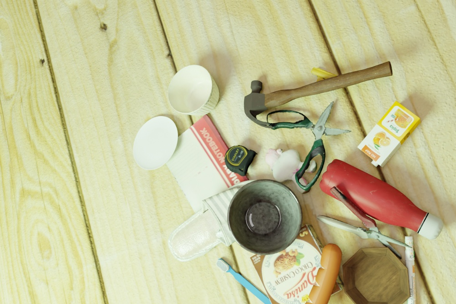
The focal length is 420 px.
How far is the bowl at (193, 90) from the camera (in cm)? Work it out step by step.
Edge pixels: (167, 91), (219, 91)
Real span across the view ≈ 11.8 cm
Span in pixels = 219 − 167 = 52 px
Depth = focal length × real span ÷ span in pixels = 420 × 11.8 ÷ 52 = 95.3 cm
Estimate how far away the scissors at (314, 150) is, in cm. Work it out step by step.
Edge pixels: (271, 111), (308, 191)
Real span across the view ≈ 18.3 cm
Span in pixels = √((308 − 271)² + (191 − 111)²) = 88 px
Depth = focal length × real span ÷ span in pixels = 420 × 18.3 ÷ 88 = 87.3 cm
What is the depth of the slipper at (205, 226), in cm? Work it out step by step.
Edge pixels: (174, 257), (252, 180)
Real span across the view ≈ 23.7 cm
Span in pixels = √((252 − 174)² + (257 − 180)²) = 110 px
Depth = focal length × real span ÷ span in pixels = 420 × 23.7 ÷ 110 = 90.5 cm
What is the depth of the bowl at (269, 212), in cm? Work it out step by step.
Edge pixels: (264, 179), (264, 255)
Real span across the view ≈ 15.1 cm
Span in pixels = 255 − 179 = 76 px
Depth = focal length × real span ÷ span in pixels = 420 × 15.1 ÷ 76 = 83.4 cm
